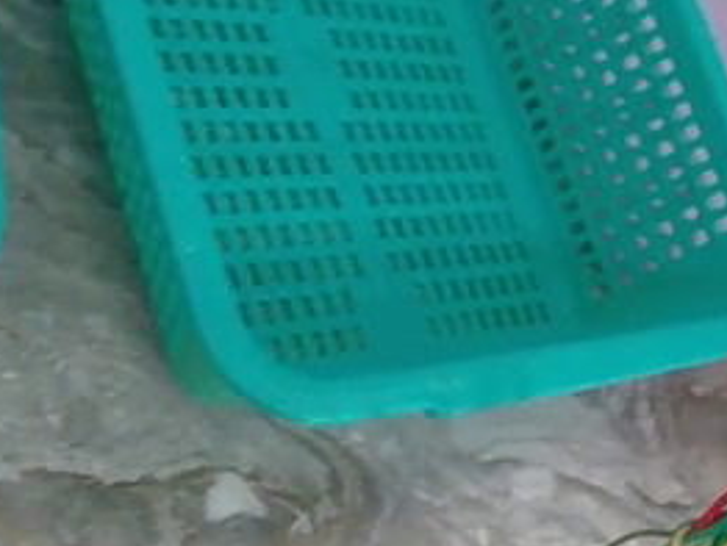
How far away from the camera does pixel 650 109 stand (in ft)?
1.536

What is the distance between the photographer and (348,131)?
47.8 cm

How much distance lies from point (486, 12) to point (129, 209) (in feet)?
0.736

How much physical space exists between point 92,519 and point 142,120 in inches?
5.29

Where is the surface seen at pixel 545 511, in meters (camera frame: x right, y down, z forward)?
(0.076, 0.100, 0.446)

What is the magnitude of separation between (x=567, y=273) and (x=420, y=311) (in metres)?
0.083

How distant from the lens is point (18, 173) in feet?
1.315

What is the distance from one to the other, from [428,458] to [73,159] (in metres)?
0.171

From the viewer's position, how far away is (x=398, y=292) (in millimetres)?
453

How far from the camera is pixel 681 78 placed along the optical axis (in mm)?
457

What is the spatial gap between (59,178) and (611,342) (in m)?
0.202

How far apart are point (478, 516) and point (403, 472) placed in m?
0.037

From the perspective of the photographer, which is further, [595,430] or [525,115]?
[525,115]

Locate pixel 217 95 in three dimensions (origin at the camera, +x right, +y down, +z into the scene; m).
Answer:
(-0.056, -0.069, 0.455)

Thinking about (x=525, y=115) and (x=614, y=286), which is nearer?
(x=614, y=286)

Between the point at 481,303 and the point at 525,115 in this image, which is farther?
the point at 525,115

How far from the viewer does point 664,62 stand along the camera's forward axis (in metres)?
0.465

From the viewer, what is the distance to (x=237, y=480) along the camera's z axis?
389 mm

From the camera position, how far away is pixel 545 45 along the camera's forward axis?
1.682 feet

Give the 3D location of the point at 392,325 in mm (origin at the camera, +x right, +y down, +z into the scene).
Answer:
(13, 22, 445)

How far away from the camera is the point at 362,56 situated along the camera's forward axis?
19.60 inches
